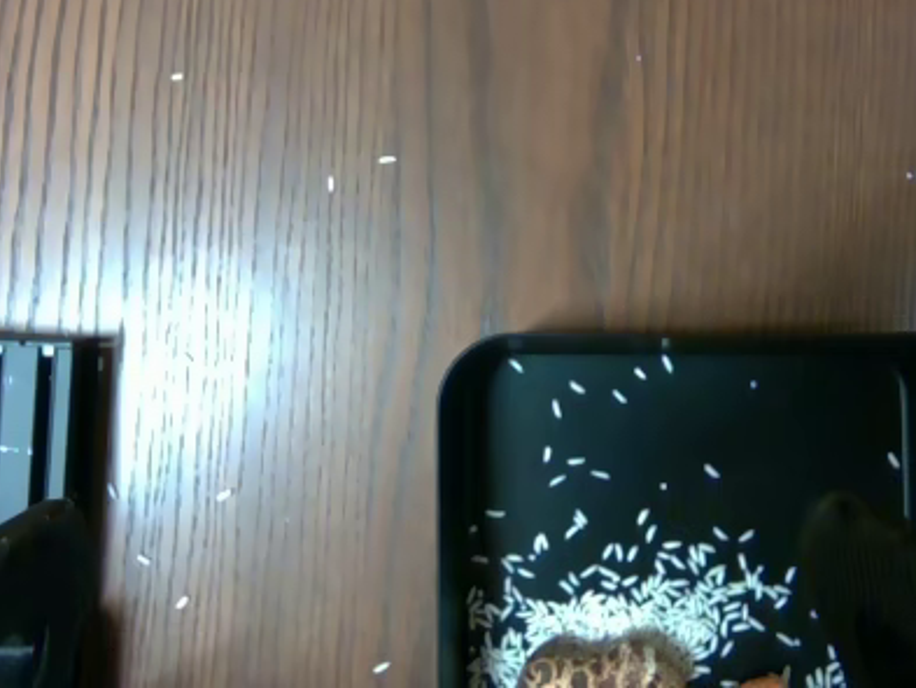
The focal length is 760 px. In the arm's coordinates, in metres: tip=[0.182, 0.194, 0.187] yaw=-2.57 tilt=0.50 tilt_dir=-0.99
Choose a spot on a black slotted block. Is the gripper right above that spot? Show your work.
Black slotted block: at (12, 430)
Where the gripper would land: (447, 390)
Gap right in the picture: about -0.162 m
Gap up in the picture: about -0.019 m
Picture right, in the arm's axes = (cos(yaw), sin(yaw)) = (cos(-2.57), sin(-2.57)) = (-0.841, -0.541)
Picture up, in the arm's axes = (-sin(yaw), cos(yaw)) = (0.541, -0.841)
Move = gap right * picture right + gap up * picture up = -0.162 * (-0.841, -0.541) + (-0.019) * (0.541, -0.841) = (0.126, 0.104) m
Goal = tip + move = (0.182, 0.194) + (0.126, 0.104) = (0.308, 0.298) m
Length of the move = sqrt(0.126^2 + 0.104^2) = 0.163 m
Lined up (within 0.02 m)? 0.163 >= 0.02, so no
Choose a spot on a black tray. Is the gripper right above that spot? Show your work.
Black tray: at (863, 374)
Where the gripper would land: (447, 390)
Gap right in the picture: about 0.158 m
Gap up in the picture: about 0.005 m
Picture right, in the arm's axes = (cos(yaw), sin(yaw)) = (cos(-2.57), sin(-2.57)) = (-0.841, -0.541)
Picture up, in the arm's axes = (-sin(yaw), cos(yaw)) = (0.541, -0.841)
Move = gap right * picture right + gap up * picture up = 0.158 * (-0.841, -0.541) + 0.005 * (0.541, -0.841) = (-0.130, -0.090) m
Goal = tip + move = (0.182, 0.194) + (-0.130, -0.090) = (0.052, 0.104) m
Length of the move = sqrt((-0.130)^2 + (-0.090)^2) = 0.158 m
Lined up (within 0.02 m)? 0.158 >= 0.02, so no
